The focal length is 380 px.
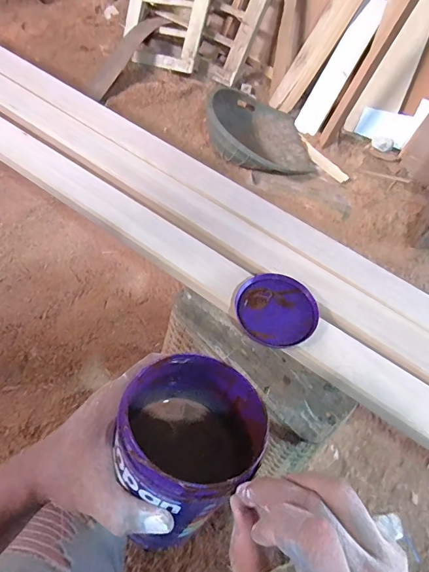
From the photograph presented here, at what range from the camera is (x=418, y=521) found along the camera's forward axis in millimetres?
824

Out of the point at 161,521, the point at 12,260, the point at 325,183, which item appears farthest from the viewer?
the point at 325,183

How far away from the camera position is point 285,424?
46.5cm

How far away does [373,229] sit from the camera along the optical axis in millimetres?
1255

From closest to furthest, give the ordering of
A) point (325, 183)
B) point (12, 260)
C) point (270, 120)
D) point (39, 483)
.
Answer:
1. point (39, 483)
2. point (12, 260)
3. point (325, 183)
4. point (270, 120)

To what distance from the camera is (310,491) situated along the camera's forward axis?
0.220 metres

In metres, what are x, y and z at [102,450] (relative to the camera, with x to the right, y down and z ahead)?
(-0.086, 0.127, 0.292)

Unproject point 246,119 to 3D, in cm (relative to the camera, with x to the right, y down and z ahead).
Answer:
(12.6, -66.3, 150.9)

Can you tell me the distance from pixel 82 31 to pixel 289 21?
961 mm

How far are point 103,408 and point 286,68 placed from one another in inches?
67.01

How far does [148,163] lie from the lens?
665 mm

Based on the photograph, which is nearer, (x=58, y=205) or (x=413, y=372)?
(x=413, y=372)

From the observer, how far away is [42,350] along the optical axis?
967mm

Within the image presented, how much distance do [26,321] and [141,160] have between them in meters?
0.588

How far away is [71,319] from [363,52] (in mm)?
1397

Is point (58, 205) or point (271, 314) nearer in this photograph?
point (271, 314)

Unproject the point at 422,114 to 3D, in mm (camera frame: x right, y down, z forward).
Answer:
(776, -640, 1413)

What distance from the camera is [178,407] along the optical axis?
357mm

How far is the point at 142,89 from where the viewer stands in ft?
5.354

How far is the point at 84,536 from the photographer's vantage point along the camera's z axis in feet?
1.711

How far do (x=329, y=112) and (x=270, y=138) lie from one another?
0.247 m

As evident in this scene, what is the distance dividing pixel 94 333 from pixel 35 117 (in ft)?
1.732

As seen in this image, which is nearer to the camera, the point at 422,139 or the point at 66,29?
the point at 422,139
